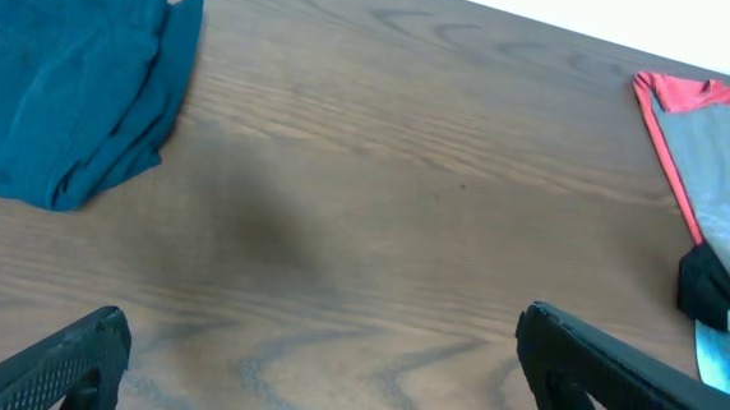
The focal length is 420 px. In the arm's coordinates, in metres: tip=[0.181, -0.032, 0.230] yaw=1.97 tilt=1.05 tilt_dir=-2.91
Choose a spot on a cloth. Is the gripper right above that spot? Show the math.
Cloth: pixel (54, 56)
Where the gripper would land: (223, 406)
Gap right in the picture ≈ -0.185 m
Gap up in the picture ≈ 0.263 m
Picture right, in the arm's axes = (cos(yaw), sin(yaw)) = (cos(1.97), sin(1.97)) = (-0.389, 0.921)
Picture up, in the arm's axes = (-sin(yaw), cos(yaw)) = (-0.921, -0.389)
Move = gap right × picture right + gap up × picture up = -0.185 × (-0.389, 0.921) + 0.263 × (-0.921, -0.389) = (-0.170, -0.273) m
Goal = tip + move = (0.181, -0.032) + (-0.170, -0.273) = (0.011, -0.305) m
Distance to move = √((-0.170)² + (-0.273)²) = 0.322 m
Lined up (within 0.02 m)? 0.322 ≥ 0.02, so no
